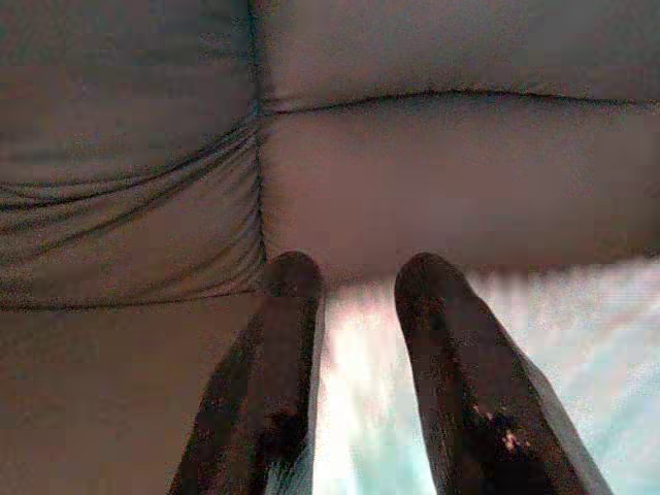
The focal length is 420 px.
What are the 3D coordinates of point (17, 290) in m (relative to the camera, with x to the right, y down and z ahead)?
(-0.403, 0.051, 0.527)

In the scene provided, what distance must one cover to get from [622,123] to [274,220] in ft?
1.430

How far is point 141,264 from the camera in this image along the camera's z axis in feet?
1.733

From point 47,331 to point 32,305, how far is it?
5.1 centimetres

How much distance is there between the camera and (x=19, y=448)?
1.345ft

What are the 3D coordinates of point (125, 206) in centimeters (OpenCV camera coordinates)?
(-25.3, -5.2, 50.4)

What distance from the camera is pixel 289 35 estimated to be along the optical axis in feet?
1.501

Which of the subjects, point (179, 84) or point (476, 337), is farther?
point (179, 84)

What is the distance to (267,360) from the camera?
0.062 metres

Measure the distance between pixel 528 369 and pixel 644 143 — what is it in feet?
1.831

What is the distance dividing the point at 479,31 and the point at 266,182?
0.301 m

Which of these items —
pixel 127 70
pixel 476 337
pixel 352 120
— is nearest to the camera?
pixel 476 337

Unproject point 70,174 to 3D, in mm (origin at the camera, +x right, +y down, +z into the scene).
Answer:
(-302, -86, 475)

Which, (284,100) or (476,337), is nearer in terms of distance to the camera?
(476,337)

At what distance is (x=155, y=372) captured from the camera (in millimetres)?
475

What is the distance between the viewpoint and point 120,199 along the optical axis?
0.500m

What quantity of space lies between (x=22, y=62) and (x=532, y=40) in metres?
0.515

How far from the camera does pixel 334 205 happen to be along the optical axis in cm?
52.3

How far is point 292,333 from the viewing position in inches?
2.62

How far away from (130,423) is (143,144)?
30.4 centimetres

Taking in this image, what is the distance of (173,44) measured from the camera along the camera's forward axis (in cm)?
43.4

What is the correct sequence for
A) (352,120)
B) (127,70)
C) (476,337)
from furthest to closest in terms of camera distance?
(352,120)
(127,70)
(476,337)
